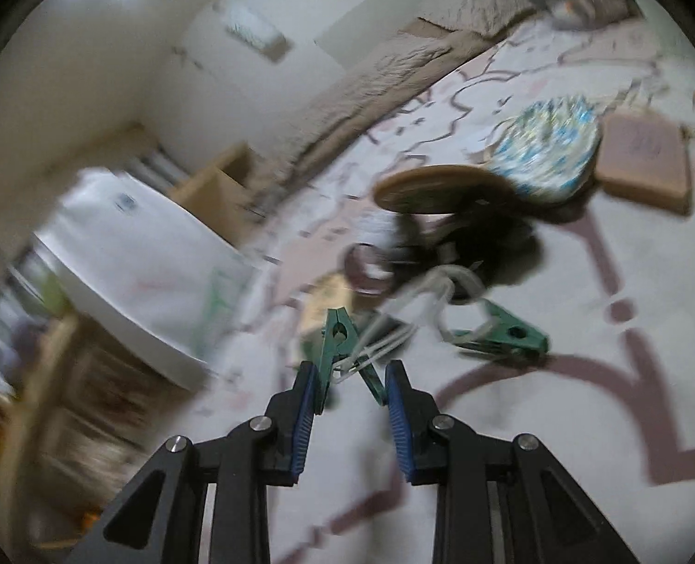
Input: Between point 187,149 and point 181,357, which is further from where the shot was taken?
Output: point 187,149
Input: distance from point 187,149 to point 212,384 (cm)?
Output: approximately 135.2 cm
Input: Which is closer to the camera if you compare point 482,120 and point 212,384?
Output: point 482,120
